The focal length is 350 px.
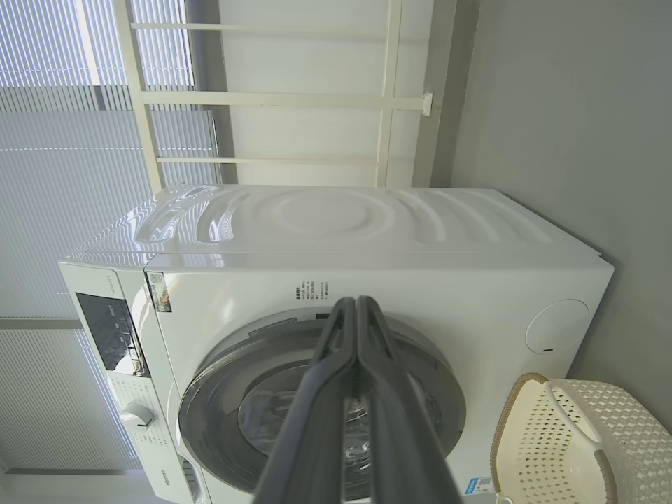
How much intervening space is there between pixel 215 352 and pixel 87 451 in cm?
224.9

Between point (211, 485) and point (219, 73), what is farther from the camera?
point (219, 73)

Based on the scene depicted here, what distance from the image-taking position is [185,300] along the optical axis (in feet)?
1.504

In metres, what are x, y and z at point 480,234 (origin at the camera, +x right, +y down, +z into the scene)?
(0.224, -0.028, 0.527)

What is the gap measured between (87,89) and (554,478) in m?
1.660

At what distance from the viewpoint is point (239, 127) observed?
1.145 meters

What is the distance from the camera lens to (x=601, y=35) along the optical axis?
50.7cm

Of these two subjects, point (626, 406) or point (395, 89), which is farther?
point (395, 89)

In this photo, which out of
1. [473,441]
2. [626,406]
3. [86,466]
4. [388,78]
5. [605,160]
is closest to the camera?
[626,406]

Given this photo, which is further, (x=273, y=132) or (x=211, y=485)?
(x=273, y=132)

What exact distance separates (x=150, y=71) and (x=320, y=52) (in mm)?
530

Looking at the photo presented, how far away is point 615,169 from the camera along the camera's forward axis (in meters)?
0.495

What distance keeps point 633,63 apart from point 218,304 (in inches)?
26.26

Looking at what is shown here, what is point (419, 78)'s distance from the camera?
3.577 feet

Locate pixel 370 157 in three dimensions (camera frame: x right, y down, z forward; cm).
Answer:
(12.1, -33.2, 119.9)

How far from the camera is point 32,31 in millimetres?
1080

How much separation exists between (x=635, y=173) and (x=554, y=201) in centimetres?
17.5

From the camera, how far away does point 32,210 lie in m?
1.338

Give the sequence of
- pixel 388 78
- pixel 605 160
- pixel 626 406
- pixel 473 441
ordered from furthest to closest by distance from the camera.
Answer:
pixel 388 78
pixel 473 441
pixel 605 160
pixel 626 406

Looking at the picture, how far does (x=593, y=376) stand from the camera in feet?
1.767

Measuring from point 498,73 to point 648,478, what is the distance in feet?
2.826

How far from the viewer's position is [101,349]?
0.523 meters

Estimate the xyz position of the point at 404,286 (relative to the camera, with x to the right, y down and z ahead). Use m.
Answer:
(0.092, 0.046, 0.459)
